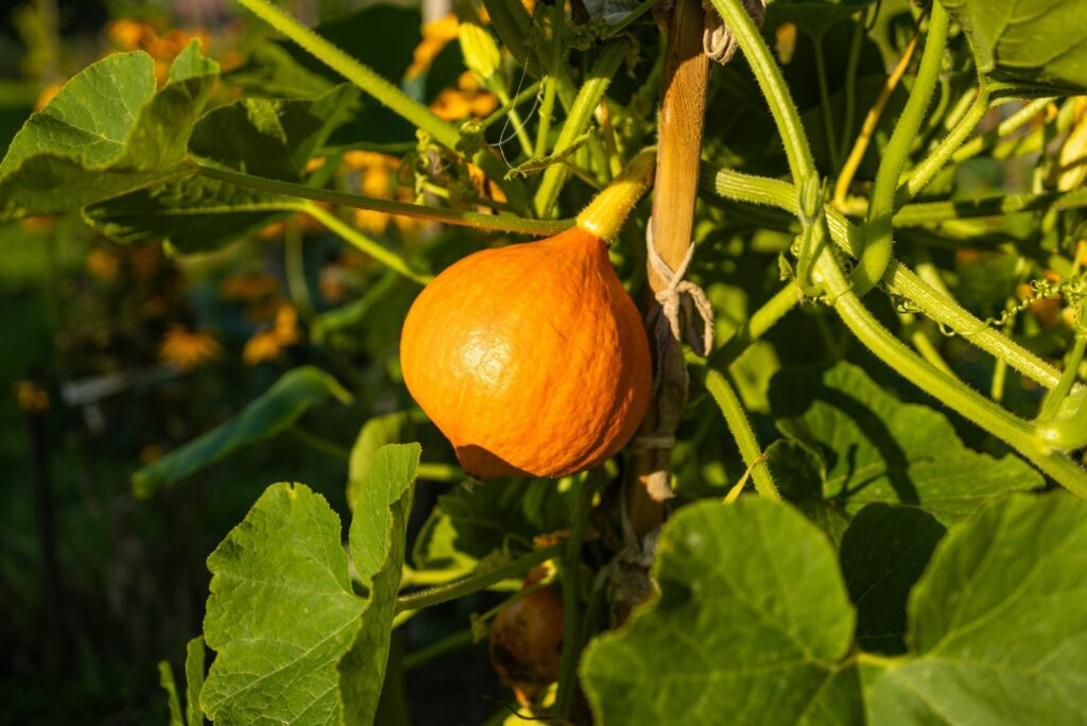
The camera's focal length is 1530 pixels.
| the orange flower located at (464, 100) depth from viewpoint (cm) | 157.9 |
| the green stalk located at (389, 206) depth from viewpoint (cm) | 91.9 |
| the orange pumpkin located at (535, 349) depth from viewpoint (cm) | 89.9 |
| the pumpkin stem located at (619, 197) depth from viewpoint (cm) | 97.4 |
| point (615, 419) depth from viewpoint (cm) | 92.8 |
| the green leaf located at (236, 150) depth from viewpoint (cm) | 111.3 |
